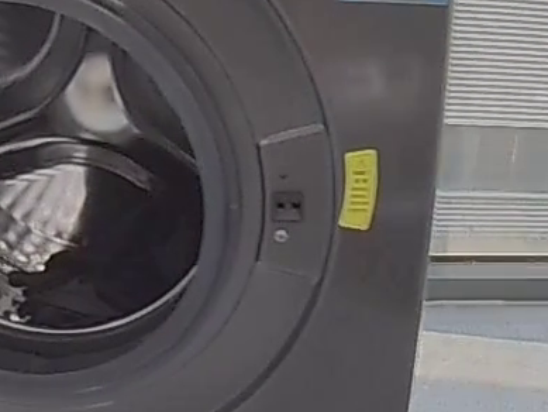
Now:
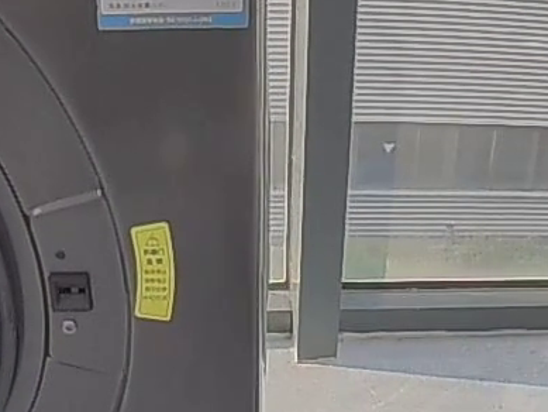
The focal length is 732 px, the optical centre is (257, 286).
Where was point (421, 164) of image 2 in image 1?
[482, 147]
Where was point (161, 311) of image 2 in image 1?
[361, 222]
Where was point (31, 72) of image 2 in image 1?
[279, 30]
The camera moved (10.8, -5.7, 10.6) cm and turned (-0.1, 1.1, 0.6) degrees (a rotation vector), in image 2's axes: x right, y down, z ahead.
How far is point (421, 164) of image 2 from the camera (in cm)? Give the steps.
In image 1: (482, 147)
Lens distortion: too large to triangulate
Estimated depth ≈ 119.1 cm
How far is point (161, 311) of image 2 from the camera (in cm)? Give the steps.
In image 1: (361, 222)
Lens distortion: small
Corrected for the turn = (361, 222) rotated by (0.1, -1.1, -0.6) degrees = (346, 220)
Disparity in x = 346 - 161 = 185 px
Pixels from centre = 346 - 257 = 89 px
Depth = (focal length · move right - pixels from centre · move ahead) / disparity = (732 · 10.8 - 89 · 10.6) / 185 = (7905.6 - 943.4) / 185 = 6962.2 / 185 = 37.6 cm
